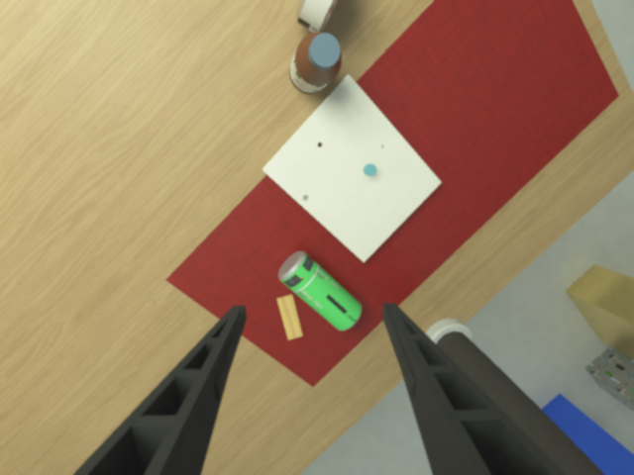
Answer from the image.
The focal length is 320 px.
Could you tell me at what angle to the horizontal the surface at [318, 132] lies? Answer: 0°
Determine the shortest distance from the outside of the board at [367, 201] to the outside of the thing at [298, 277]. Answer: 48 mm
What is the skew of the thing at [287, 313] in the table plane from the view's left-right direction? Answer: 78°
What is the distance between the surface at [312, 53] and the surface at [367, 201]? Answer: 215 mm
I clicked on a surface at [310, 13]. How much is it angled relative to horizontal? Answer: 61°
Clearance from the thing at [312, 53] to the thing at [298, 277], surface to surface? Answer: 214 mm
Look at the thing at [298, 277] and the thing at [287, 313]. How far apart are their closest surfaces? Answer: 19 mm
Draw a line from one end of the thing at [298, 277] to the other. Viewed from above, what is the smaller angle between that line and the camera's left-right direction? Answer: 46°
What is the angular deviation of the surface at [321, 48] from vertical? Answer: 90°
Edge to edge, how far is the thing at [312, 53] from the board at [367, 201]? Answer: 12 mm
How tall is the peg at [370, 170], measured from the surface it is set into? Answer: 9 mm
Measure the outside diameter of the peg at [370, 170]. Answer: 17 mm
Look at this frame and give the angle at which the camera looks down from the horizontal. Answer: 71°
